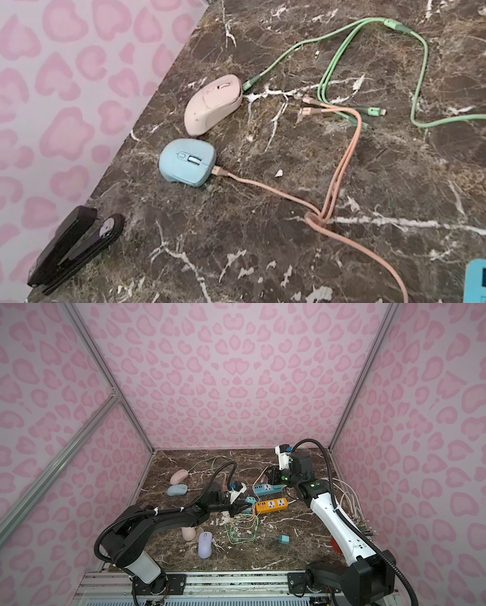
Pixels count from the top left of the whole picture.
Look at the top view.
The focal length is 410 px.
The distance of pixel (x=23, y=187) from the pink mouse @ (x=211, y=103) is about 0.375 meters.
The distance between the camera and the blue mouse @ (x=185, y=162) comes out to 0.588 meters.
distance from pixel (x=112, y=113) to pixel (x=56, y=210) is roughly 0.185 meters
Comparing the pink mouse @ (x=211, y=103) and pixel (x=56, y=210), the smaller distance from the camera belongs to the pink mouse @ (x=211, y=103).
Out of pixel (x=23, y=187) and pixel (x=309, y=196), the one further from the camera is pixel (x=23, y=187).
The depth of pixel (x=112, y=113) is 0.840 meters.
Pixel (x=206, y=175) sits 0.575 meters from the camera.
